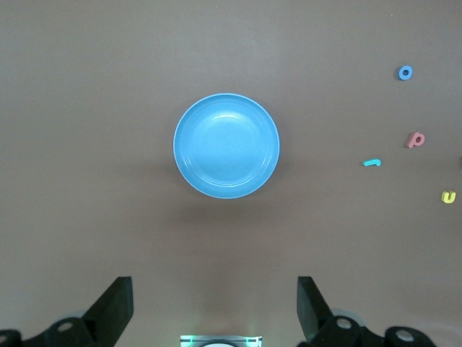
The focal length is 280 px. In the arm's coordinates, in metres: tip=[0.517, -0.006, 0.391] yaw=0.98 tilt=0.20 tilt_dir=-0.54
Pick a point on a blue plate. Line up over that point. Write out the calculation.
Blue plate: pixel (225, 144)
Going straight down, the gripper lands at: (225, 150)
Offset right in the picture: about 0.001 m
Offset up in the picture: about 0.010 m
Picture right, in the arm's axes = (cos(yaw), sin(yaw)) = (cos(0.98), sin(0.98)) = (0.557, 0.830)
Picture up, in the arm's axes = (-sin(yaw), cos(yaw)) = (-0.830, 0.557)
Move = offset right * picture right + offset up * picture up = 0.001 * (0.557, 0.830) + 0.010 * (-0.830, 0.557) = (-0.008, 0.006) m
Target = tip + move = (0.517, -0.006) + (-0.008, 0.006) = (0.509, 0.000) m
Distance to move = sqrt((-0.008)^2 + 0.006^2) = 0.010 m
Lined up before moving (within 0.02 m)? 0.010 < 0.02, so yes
